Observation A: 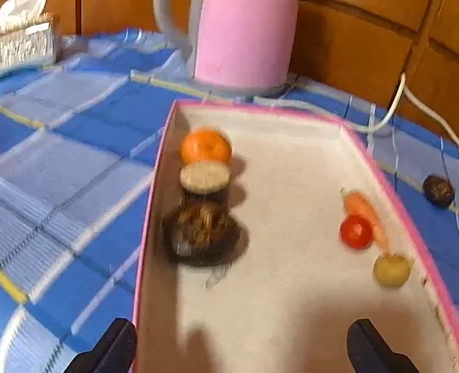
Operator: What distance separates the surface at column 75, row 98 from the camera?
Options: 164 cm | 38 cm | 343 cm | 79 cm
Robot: 38 cm
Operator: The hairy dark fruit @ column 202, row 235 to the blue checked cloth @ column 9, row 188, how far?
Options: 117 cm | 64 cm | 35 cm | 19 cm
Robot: 19 cm
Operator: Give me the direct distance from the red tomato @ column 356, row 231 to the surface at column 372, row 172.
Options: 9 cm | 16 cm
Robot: 9 cm
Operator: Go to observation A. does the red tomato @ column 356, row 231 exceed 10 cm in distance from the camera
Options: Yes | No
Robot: Yes
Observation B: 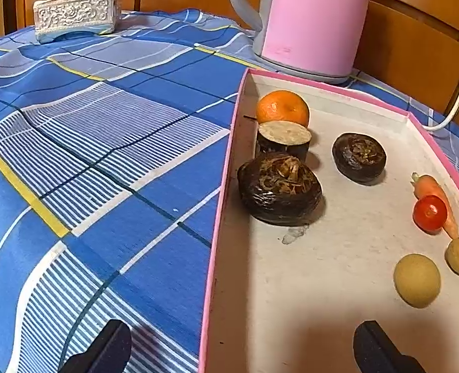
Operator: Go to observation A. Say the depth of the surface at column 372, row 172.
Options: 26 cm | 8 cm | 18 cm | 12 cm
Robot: 26 cm
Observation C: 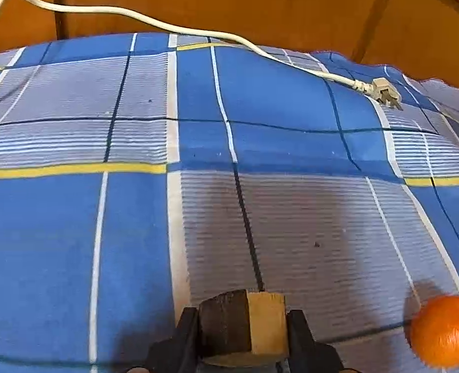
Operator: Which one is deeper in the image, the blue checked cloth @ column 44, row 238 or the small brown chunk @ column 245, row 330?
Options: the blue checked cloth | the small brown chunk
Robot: the blue checked cloth
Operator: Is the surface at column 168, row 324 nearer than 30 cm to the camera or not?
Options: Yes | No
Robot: Yes
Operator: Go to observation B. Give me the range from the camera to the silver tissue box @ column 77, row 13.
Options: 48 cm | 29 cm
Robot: 48 cm
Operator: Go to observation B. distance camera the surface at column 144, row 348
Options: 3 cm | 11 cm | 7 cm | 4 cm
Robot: 11 cm
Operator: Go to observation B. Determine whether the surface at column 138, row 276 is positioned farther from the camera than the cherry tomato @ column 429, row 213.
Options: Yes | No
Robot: No
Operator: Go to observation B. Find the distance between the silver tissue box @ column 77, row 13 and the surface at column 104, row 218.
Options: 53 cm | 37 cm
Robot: 53 cm
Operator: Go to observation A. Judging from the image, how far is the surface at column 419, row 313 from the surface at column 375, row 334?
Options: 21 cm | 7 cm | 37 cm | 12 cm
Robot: 12 cm
